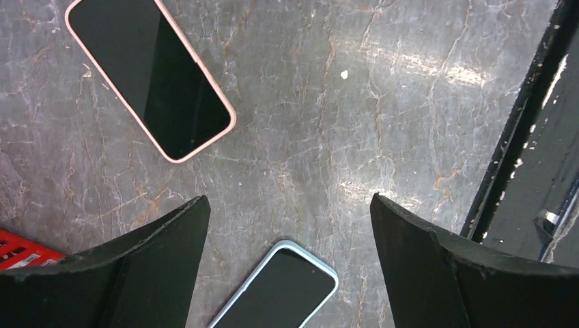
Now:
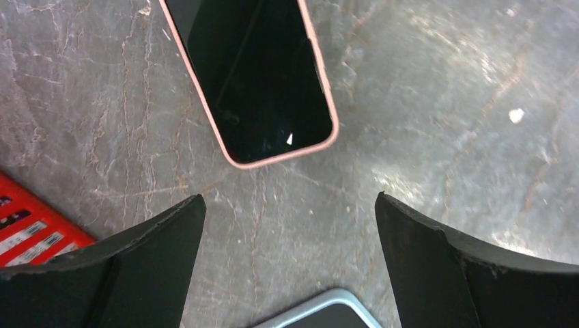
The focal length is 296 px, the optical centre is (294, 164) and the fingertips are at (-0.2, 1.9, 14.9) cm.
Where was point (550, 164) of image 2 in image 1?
[379, 99]
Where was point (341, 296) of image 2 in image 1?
[283, 244]
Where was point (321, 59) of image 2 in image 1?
[208, 73]
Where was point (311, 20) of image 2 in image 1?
[195, 51]
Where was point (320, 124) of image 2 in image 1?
[222, 115]
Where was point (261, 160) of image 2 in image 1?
[191, 153]
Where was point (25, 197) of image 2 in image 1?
[20, 239]
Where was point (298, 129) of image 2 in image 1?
[208, 123]
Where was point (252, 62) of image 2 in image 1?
[165, 87]
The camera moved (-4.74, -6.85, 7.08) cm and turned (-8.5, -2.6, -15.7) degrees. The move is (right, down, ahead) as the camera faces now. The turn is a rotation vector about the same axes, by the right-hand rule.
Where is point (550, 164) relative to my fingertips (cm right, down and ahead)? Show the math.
Same point in image 1: (379, 99)
Lens distortion: small
Without the rotation = (379, 99) rotated by (8.5, 2.6, 15.7) degrees = (419, 80)
Parallax in x = 419 - 550 = -131 px
Pixels from centre = 419 - 294 = 125 px
Depth = (focal length * move right - pixels from centre * move ahead) / parallax = (296 * (-4.74) - 125 * 7.08) / (-131) = (-1403.04 - 885) / (-131) = -2288.04 / (-131) = 17.5 cm
Right of the camera ~ 15.4 cm
Down from the camera ~ 0.0 cm
From the fingertips = (right, down, depth) - fingertips = (15.4, 0.0, 17.5) - (-0.2, 1.9, 14.9) = (15.6, -1.9, 2.6) cm
If I closed now, would that point be between the fingertips? no
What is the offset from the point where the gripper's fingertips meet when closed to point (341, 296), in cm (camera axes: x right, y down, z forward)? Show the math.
Same point in image 1: (283, 244)
Lens distortion: small
Without the rotation = (283, 244) rotated by (8.5, 2.6, 15.7) degrees = (282, 195)
Parallax in y = 195 - 296 = -101 px
Pixels from centre = 195 - 164 = 31 px
Depth = (focal length * move down - pixels from centre * move ahead) / parallax = (296 * (-6.85) - 31 * 7.08) / (-101) = (-2027.6 - 219.48) / (-101) = -2247.08 / (-101) = 22.2 cm
Right of the camera = (x - centre x) * depth / focal length = (341 - 294) * 22.2 / 296 = 3.5 cm
Down from the camera = (y - centre y) * depth / focal length = (296 - 164) * 22.2 / 296 = 9.9 cm
From the fingertips = (right, down, depth) - fingertips = (3.5, 9.9, 22.2) - (-0.2, 1.9, 14.9) = (3.7, 8.0, 7.3) cm
If I closed now, would that point be between the fingertips? no
